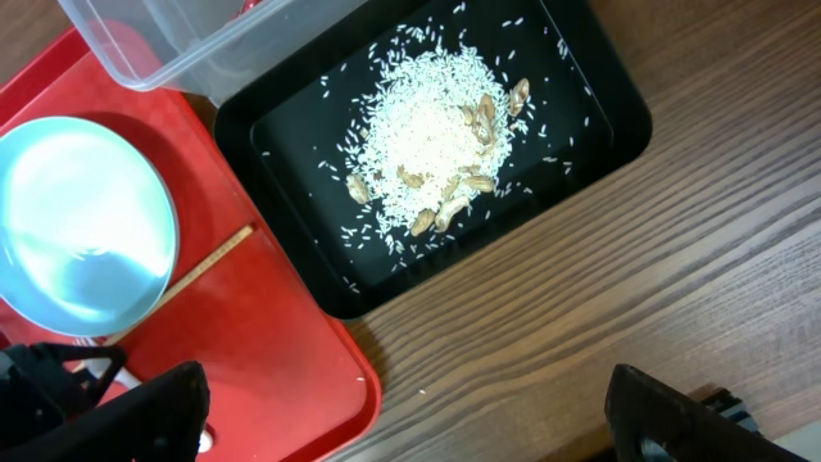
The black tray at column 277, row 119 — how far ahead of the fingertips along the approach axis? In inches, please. 10.6
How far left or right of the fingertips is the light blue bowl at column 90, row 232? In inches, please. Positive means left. +10.9
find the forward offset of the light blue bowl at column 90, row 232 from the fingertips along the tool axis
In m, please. 0.251
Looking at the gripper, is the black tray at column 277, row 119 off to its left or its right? left
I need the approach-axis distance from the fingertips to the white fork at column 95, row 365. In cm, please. 20.4
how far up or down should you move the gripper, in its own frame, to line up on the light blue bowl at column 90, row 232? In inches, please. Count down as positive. +3.2
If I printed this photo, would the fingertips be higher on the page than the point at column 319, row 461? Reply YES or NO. YES
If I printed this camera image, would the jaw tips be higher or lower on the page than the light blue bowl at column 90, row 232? lower
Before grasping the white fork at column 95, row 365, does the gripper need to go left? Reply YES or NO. YES
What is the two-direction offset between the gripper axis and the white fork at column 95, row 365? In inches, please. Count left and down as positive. [+10.7, +7.3]
